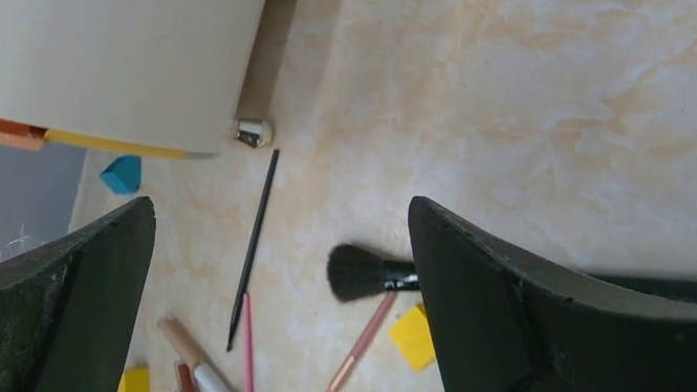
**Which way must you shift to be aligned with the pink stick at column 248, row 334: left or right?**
left

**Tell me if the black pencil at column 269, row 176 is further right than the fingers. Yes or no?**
No.

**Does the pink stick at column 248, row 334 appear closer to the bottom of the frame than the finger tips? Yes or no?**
Yes.

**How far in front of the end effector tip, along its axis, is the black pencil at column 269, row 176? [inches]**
5.0

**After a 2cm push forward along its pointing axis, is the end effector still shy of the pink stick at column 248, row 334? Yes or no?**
Yes.

